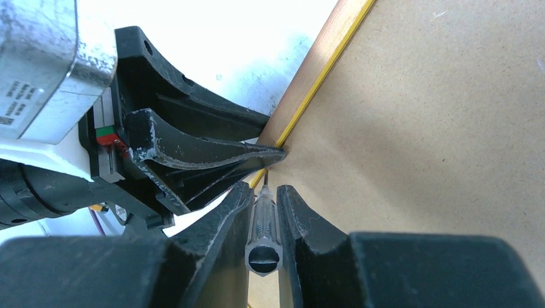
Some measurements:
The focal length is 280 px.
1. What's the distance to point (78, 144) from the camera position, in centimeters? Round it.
approx. 10 cm
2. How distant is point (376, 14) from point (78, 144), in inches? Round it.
approx. 6 in
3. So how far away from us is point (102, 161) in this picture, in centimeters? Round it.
approx. 11 cm
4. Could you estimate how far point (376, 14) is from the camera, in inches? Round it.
approx. 6 in
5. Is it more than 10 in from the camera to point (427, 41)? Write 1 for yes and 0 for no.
0
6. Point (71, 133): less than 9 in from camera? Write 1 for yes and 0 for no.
1
